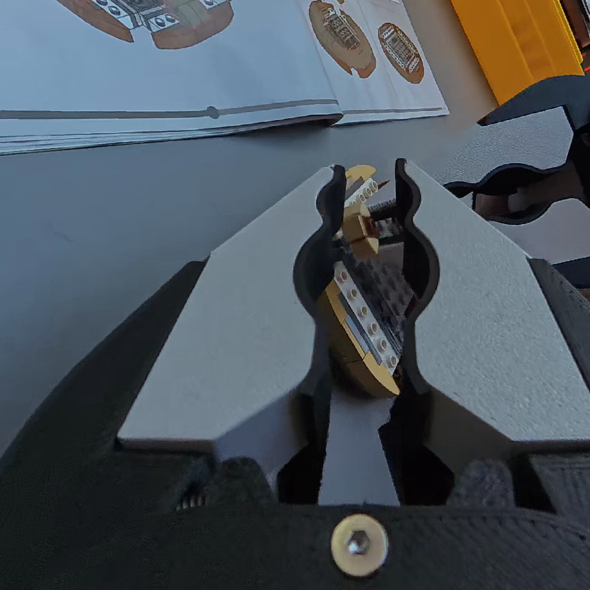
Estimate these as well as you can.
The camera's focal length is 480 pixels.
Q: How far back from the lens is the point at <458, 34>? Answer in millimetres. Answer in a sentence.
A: The point at <458, 34> appears at a camera distance of 484 mm.
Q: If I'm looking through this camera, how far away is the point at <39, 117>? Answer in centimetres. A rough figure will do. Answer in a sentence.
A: The range from the camera to the point at <39, 117> is 13 cm.
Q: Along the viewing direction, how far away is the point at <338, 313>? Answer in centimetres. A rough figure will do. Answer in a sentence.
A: The point at <338, 313> is at a depth of 18 cm.
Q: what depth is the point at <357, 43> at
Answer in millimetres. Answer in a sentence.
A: The estimated depth of the point at <357, 43> from the camera is 279 mm.
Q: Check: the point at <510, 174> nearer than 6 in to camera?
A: no
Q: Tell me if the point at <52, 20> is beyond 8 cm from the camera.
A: yes
